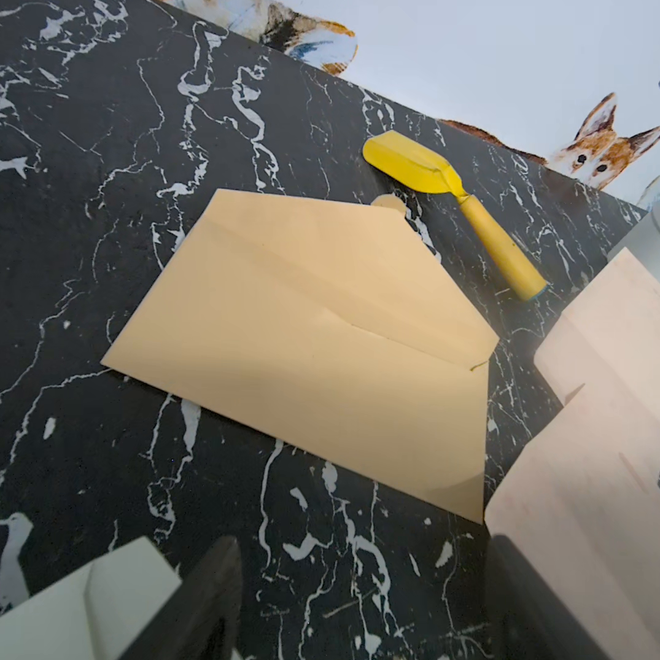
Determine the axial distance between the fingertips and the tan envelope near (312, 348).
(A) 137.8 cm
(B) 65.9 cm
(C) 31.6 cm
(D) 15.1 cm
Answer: D
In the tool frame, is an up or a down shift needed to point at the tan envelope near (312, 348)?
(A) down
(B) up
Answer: A
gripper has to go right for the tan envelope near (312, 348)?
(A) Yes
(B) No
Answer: B
